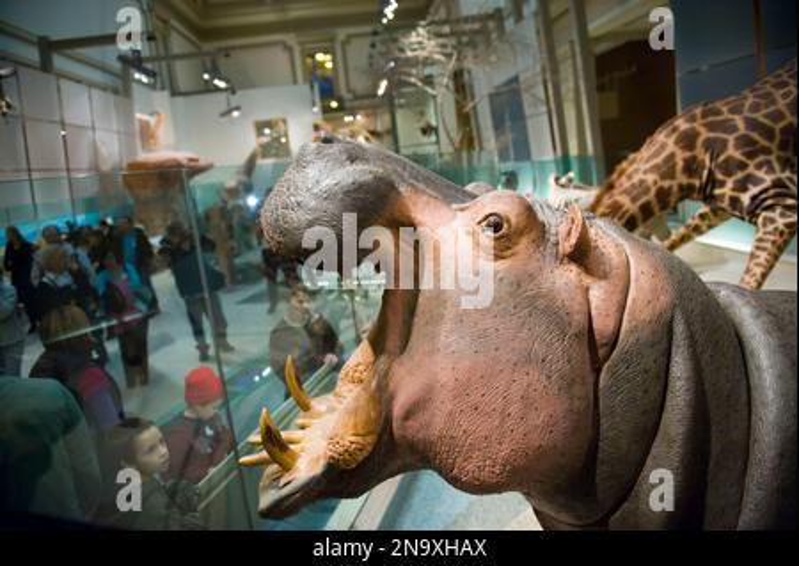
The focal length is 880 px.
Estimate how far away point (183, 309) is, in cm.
415.5
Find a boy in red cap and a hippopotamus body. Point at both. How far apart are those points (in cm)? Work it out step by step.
Boy in red cap: at (197, 428), depth ≈ 385.5 cm
Hippopotamus body: at (544, 366), depth ≈ 189.1 cm
Gap in the image plane ≈ 128.0 cm
Depth gap = 385.5 - 189.1 = 196.4 cm
Distance = √(gap in the image plane² + depth gap²) = √(128.0² + 196.4²) = 234.4 cm
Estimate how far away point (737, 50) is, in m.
2.21
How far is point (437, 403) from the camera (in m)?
1.93
